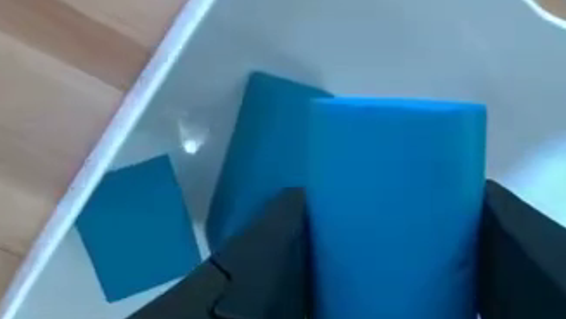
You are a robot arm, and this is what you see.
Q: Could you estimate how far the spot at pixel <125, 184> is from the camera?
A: Close to 0.182 meters.
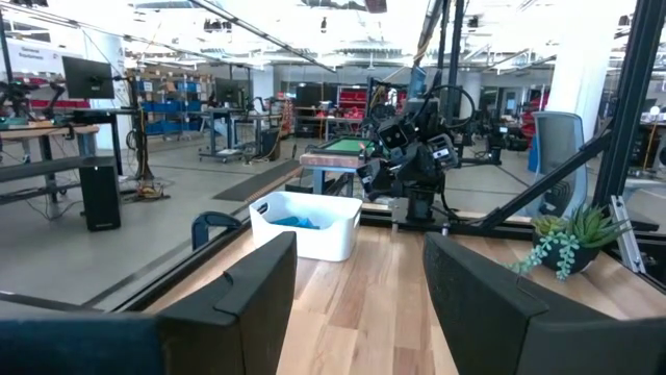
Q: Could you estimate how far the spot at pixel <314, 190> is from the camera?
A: Close to 1.994 meters.
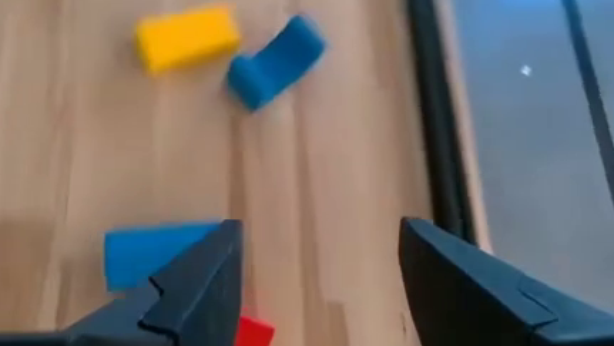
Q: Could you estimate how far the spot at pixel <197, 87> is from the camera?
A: Close to 0.296 meters.
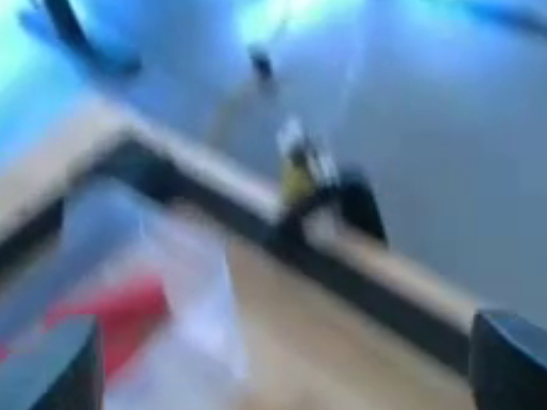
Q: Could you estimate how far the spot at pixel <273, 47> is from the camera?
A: Close to 2.359 meters.
